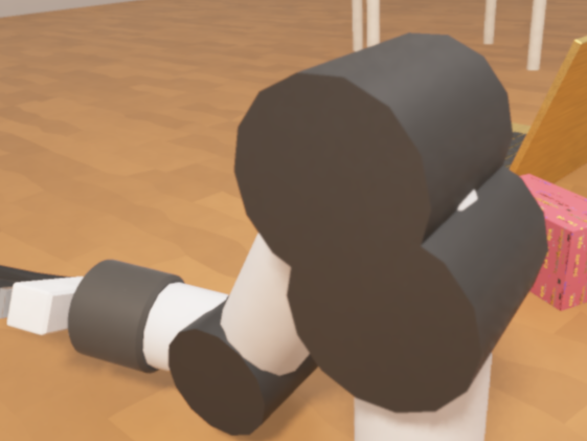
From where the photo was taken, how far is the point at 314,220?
0.238 metres

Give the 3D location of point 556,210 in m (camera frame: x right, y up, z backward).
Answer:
(0.242, 0.010, -0.579)

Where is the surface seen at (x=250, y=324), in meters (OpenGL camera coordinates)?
(-0.024, -0.059, -0.360)

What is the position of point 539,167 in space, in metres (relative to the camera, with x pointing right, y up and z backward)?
(0.296, 0.064, -0.759)

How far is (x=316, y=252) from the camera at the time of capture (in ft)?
0.797

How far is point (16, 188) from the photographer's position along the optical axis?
966mm

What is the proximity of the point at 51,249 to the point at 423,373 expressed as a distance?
24.56 inches

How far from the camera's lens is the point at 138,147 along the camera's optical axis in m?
1.118

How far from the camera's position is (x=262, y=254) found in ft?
1.045

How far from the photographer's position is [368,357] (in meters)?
0.248

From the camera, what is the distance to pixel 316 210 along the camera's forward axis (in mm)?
235

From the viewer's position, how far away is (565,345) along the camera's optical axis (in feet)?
1.726

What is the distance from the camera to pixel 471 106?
0.789 ft

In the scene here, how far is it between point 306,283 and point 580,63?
20.28 inches

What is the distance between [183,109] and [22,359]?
85.4 centimetres
